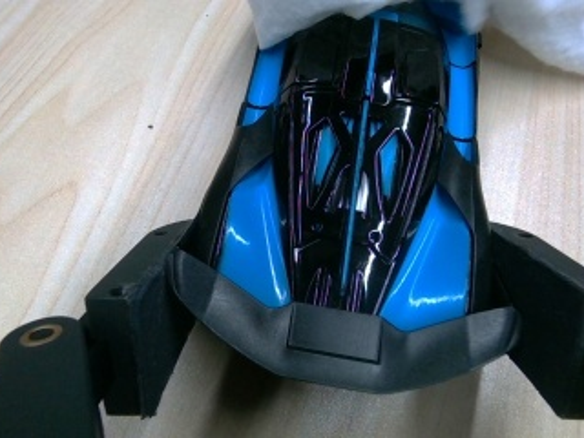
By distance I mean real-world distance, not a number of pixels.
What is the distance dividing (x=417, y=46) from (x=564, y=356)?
0.07 m

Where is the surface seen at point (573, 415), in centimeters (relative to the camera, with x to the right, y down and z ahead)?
(4.7, 3.3, 6.5)

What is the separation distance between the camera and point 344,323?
0.215 feet

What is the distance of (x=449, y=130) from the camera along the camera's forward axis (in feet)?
0.29

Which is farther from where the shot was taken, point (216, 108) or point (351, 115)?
point (216, 108)

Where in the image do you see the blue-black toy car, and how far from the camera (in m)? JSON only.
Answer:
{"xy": [353, 172], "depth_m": 0.078}

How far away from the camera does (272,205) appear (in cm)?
8.0

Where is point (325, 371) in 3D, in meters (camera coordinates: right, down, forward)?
(0.005, 0.024, 0.063)

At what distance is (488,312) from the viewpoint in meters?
0.07

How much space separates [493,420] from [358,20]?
0.337ft

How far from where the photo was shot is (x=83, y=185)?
0.12 metres

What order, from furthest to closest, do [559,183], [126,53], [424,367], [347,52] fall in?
[126,53]
[559,183]
[347,52]
[424,367]

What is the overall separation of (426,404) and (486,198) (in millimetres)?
63

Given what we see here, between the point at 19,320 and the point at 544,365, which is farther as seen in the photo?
the point at 19,320

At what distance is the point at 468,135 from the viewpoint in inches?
3.43

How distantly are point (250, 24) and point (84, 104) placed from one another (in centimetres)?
6.6

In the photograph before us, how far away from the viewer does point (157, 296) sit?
6.9cm

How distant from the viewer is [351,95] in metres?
0.08
